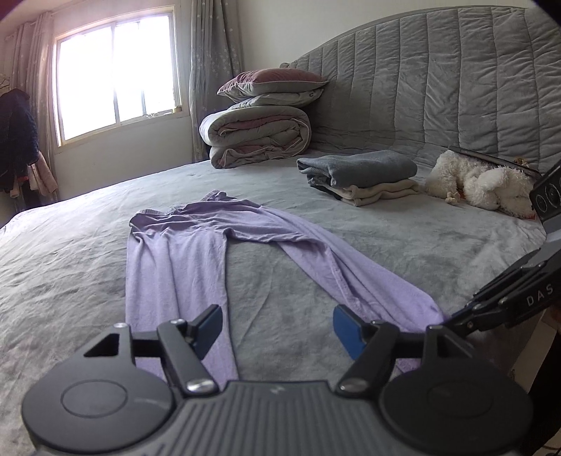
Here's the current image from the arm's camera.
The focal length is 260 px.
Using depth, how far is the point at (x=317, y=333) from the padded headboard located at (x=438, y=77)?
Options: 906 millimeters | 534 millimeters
906 millimeters
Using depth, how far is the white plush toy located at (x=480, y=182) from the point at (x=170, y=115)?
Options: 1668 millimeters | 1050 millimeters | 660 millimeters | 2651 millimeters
2651 millimeters
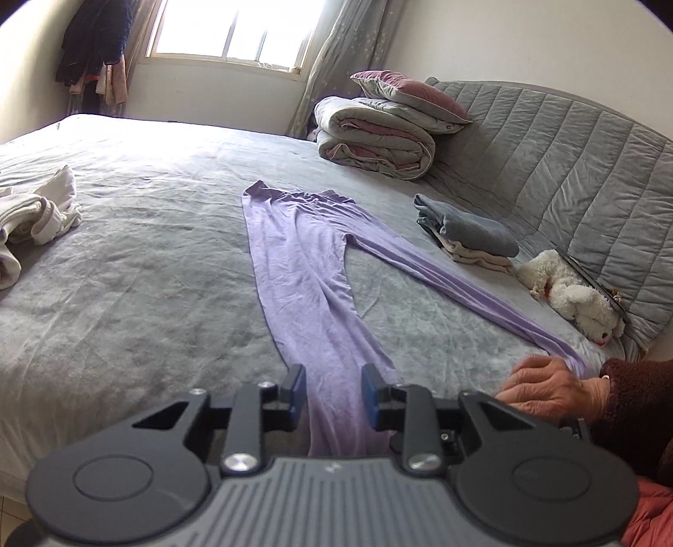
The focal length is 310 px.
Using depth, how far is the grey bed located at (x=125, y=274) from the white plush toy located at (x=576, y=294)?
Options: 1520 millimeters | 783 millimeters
783 millimeters
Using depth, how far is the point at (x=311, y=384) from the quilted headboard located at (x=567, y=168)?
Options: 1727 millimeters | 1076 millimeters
1076 millimeters
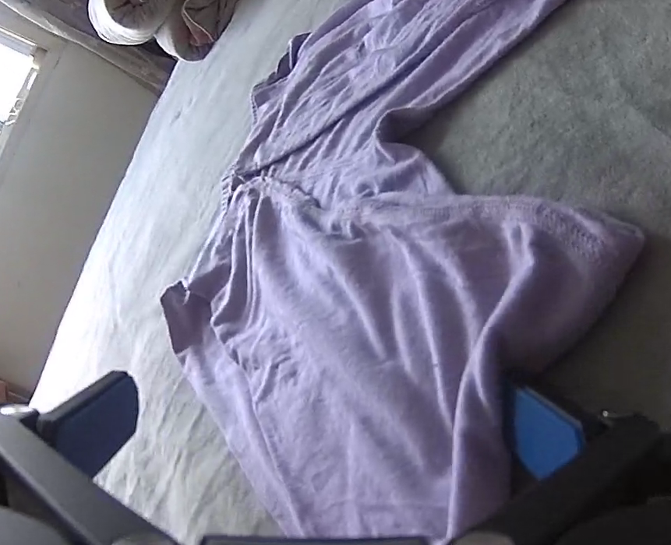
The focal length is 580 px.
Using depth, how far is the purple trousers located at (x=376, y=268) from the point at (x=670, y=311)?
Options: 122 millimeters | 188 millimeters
122 millimeters
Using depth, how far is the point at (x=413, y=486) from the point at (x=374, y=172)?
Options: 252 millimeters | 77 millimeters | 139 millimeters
139 millimeters
